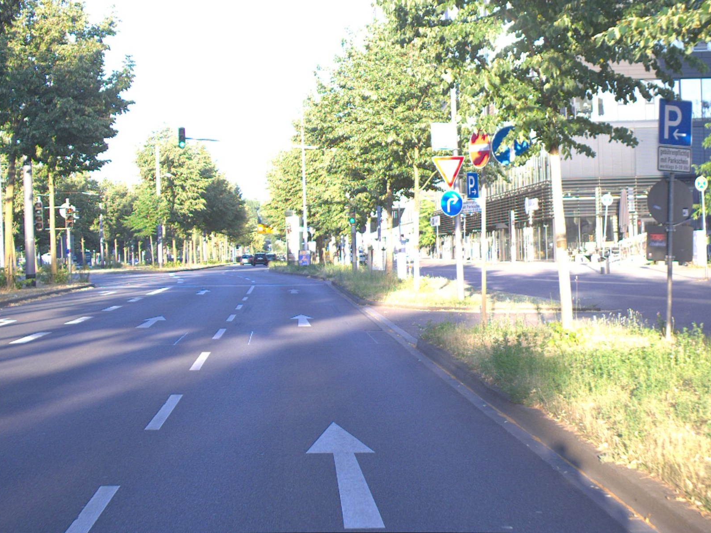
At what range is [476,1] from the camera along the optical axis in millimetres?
17949

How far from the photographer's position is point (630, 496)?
8.88 meters

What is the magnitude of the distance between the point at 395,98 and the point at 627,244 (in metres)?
38.6

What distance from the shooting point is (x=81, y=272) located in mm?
57806

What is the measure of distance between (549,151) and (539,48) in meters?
1.25

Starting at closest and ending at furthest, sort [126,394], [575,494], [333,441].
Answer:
[575,494] → [333,441] → [126,394]

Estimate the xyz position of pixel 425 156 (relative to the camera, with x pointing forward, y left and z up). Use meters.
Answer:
(39.17, -1.80, 2.82)

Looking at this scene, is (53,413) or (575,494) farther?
(53,413)

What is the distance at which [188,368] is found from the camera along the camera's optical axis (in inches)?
738

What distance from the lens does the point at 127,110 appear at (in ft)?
160

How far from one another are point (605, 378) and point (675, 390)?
1118 millimetres

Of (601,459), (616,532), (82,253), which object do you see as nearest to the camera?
(616,532)

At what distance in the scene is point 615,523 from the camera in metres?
8.32

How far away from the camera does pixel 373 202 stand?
56.8 metres

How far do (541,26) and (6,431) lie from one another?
8191 mm

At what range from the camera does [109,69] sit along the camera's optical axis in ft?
153

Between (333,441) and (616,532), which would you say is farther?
(333,441)

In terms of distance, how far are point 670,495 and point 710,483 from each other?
0.31 metres

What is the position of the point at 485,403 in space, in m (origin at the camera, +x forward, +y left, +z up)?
(14.75, -1.27, -1.32)

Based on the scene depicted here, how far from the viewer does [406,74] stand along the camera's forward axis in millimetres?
38762

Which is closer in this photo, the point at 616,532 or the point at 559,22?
the point at 616,532

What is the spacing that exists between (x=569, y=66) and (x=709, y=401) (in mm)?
6492

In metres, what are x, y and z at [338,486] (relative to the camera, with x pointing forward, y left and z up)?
(9.75, 0.11, -1.40)
